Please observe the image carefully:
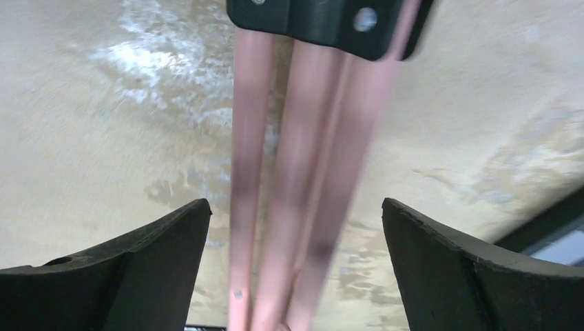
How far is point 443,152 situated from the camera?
0.181m

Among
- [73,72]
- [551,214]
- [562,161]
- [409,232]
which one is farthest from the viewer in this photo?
[551,214]

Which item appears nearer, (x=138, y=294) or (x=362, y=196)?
(x=138, y=294)

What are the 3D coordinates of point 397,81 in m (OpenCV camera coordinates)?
(0.050, -0.045, 0.151)

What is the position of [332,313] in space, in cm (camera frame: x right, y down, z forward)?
(3.5, 14.6, 30.3)

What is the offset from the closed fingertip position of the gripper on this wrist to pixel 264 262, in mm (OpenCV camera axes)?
(-15, 22, 6)

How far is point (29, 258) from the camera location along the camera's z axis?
8.96 inches

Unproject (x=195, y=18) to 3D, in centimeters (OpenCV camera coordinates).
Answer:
(-4.4, -6.6, 12.9)

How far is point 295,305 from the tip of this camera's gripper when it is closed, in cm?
4.4

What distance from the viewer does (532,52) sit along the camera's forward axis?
145 mm

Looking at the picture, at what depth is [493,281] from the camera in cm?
6.5

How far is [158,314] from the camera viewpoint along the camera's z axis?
0.094 meters

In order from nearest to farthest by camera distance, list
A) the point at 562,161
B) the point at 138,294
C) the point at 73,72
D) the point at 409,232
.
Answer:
1. the point at 138,294
2. the point at 409,232
3. the point at 73,72
4. the point at 562,161

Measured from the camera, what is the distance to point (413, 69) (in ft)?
0.485

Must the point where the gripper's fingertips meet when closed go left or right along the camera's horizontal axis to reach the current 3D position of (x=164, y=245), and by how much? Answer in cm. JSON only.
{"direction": "left", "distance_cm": 4.2}

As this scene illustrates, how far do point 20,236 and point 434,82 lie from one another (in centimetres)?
29.0

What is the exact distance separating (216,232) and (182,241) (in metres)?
0.106

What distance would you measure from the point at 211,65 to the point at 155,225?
0.079 m

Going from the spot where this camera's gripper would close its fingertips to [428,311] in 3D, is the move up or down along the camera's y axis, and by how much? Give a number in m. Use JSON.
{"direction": "down", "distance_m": 0.021}

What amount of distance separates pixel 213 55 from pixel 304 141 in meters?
0.064

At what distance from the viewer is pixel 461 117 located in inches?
6.54

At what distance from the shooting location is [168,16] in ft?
0.421

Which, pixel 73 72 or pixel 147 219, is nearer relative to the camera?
pixel 73 72

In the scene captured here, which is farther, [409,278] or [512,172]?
[512,172]

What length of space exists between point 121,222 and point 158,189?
4.5 cm

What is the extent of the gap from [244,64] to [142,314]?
0.274 feet

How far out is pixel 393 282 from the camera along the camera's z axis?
27.1 cm
